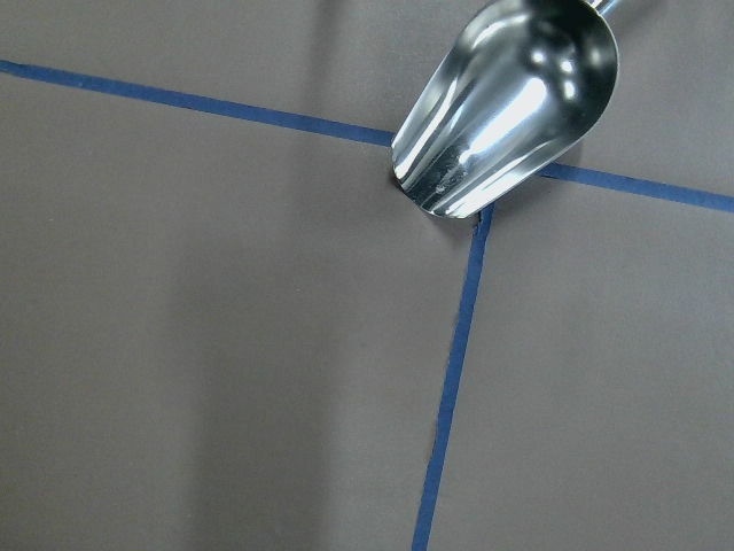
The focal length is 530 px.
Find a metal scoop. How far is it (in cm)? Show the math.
Pixel: (523, 83)
Edge pixels: (445, 59), (572, 143)
Size in the image = √((572 - 445)² + (143 - 59)²) = 152 px
Real size ≈ 9.5 cm
Depth = focal length × real size / size in the image = 530 × 9.5 / 152 = 33.1 cm
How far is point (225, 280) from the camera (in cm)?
36.2
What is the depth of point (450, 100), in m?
0.335
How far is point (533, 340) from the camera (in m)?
0.356
